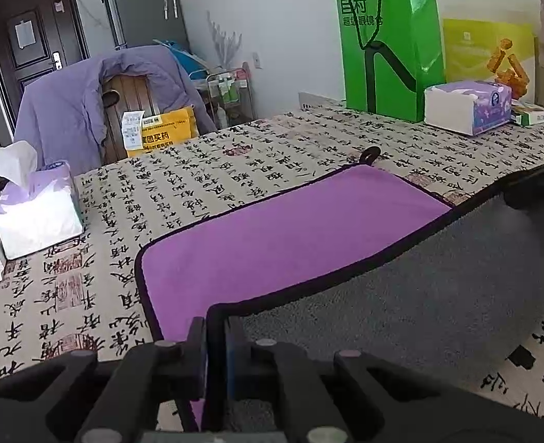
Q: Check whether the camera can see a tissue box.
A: yes
